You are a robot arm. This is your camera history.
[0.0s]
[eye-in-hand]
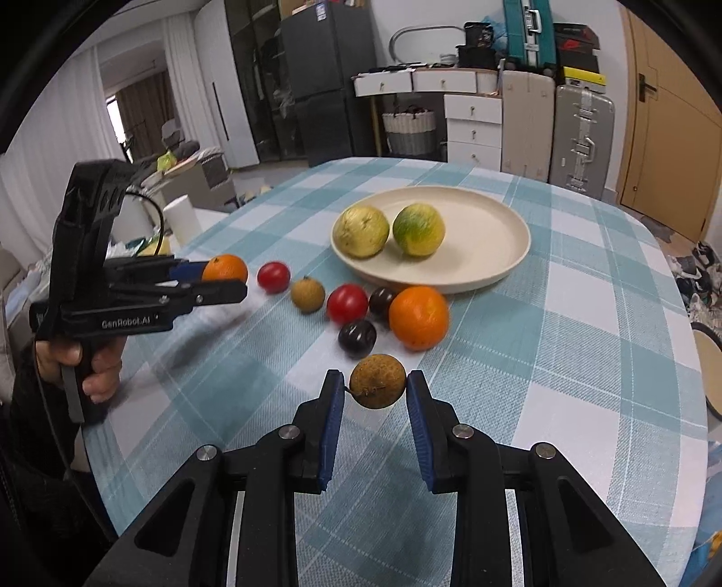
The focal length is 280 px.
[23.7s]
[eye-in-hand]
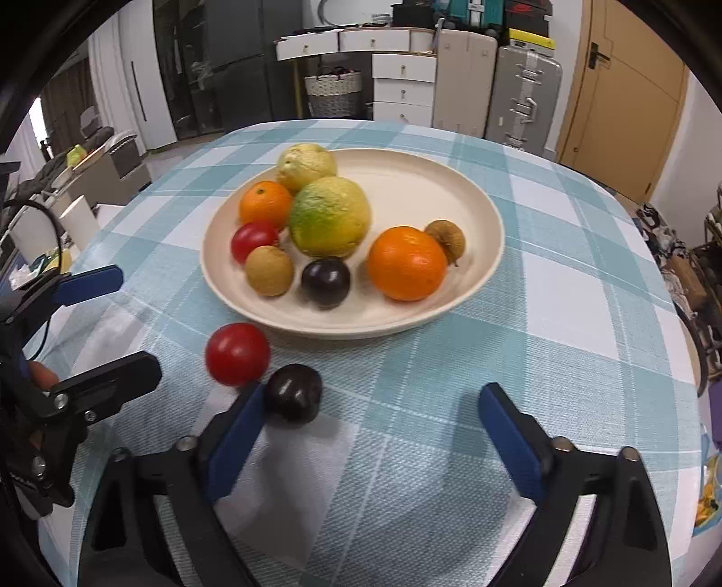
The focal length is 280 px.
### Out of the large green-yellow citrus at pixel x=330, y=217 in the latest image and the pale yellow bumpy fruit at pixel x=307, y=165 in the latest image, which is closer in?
The large green-yellow citrus

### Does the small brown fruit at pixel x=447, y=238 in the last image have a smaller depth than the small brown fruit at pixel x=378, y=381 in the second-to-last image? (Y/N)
N

